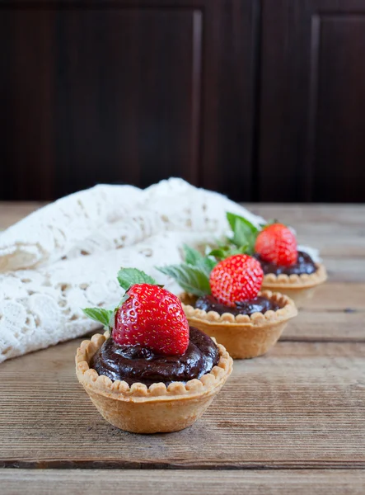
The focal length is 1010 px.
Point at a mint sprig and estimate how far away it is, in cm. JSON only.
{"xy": [126, 285], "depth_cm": 44.7}
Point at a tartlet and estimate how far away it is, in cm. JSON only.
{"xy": [150, 360], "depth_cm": 42.3}
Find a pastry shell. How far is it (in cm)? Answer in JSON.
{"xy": [148, 398], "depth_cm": 40.8}
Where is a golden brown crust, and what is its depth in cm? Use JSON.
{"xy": [142, 388], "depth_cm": 40.9}
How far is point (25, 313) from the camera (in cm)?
50.5
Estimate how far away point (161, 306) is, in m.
0.422
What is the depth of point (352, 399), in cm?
46.4
